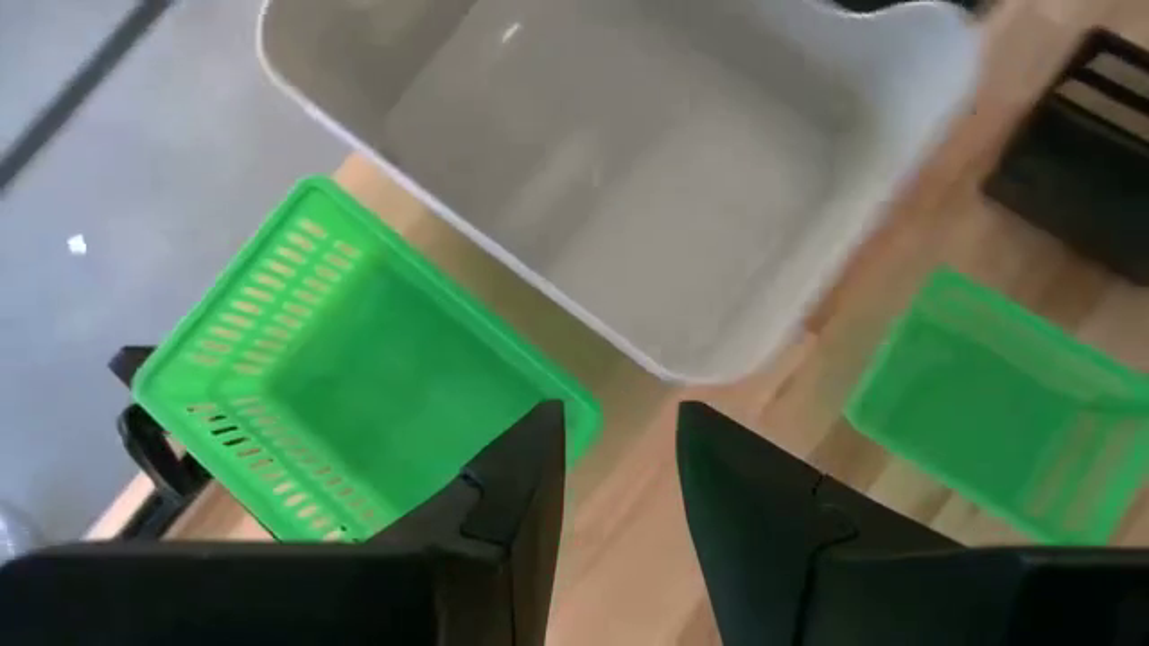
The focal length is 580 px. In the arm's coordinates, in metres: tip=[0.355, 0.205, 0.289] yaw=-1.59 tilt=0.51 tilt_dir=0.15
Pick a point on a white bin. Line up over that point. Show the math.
White bin: pixel (668, 146)
Spot straight below the gripper: (634, 421)
Gap right in the image ≈ 0.018 m
Gap up in the image ≈ 0.128 m
Image right, in the arm's axes = (cos(yaw), sin(yaw)) = (cos(-1.59), sin(-1.59)) = (-0.019, -1.000)
Image up, in the arm's axes = (-sin(yaw), cos(yaw)) = (1.000, -0.019)
Move = gap right × image right + gap up × image up = 0.018 × (-0.019, -1.000) + 0.128 × (1.000, -0.019) = (0.128, -0.020) m
New position = tip + move = (0.355, 0.205) + (0.128, -0.020) = (0.483, 0.185) m
Length of the move = √(0.128² + (-0.020)²) = 0.130 m
Lined up already (within 0.02 m)? 0.130 ≥ 0.02, so no
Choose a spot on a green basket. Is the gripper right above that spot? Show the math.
Green basket: pixel (336, 377)
Spot straight below the gripper: (634, 421)
Gap right in the image ≈ -0.138 m
Gap up in the image ≈ 0.020 m
Image right, in the arm's axes = (cos(yaw), sin(yaw)) = (cos(-1.59), sin(-1.59)) = (-0.019, -1.000)
Image up, in the arm's axes = (-sin(yaw), cos(yaw)) = (1.000, -0.019)
Move = gap right × image right + gap up × image up = -0.138 × (-0.019, -1.000) + 0.020 × (1.000, -0.019) = (0.023, 0.138) m
New position = tip + move = (0.355, 0.205) + (0.023, 0.138) = (0.378, 0.343) m
Length of the move = √(0.023² + 0.138²) = 0.140 m
Lined up (within 0.02 m)? 0.140 ≥ 0.02, so no
